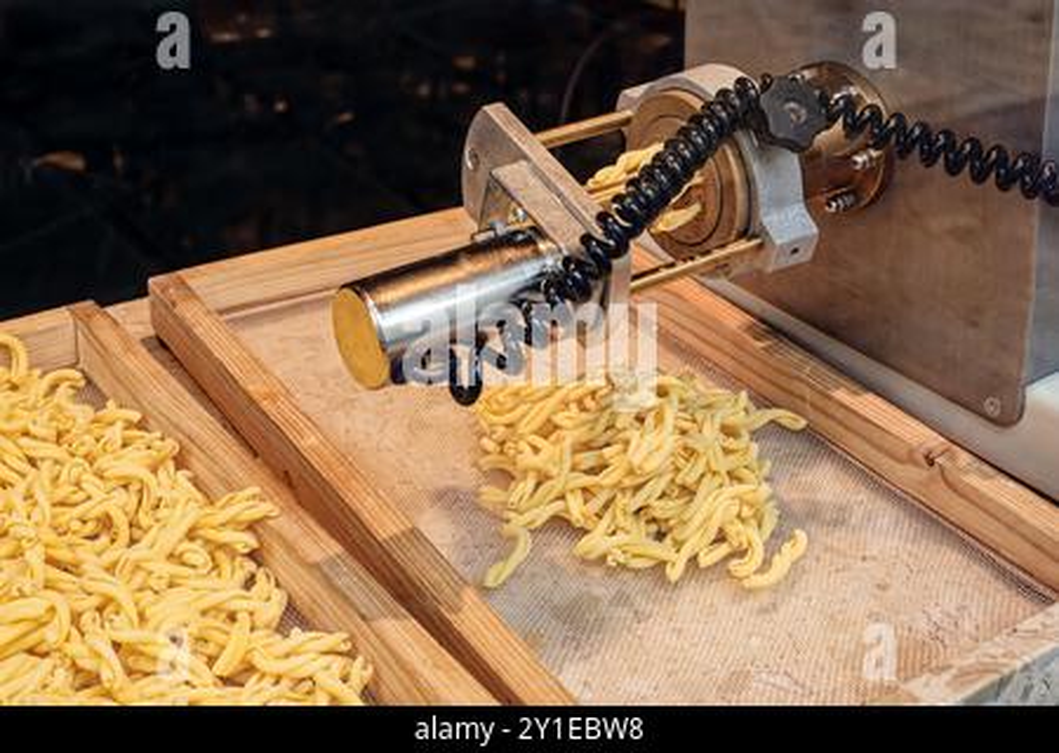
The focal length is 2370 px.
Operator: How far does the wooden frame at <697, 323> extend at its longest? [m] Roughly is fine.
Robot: 0.7
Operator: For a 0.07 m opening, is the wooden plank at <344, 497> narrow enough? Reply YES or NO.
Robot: YES.
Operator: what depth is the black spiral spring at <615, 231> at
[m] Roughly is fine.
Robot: 1.5
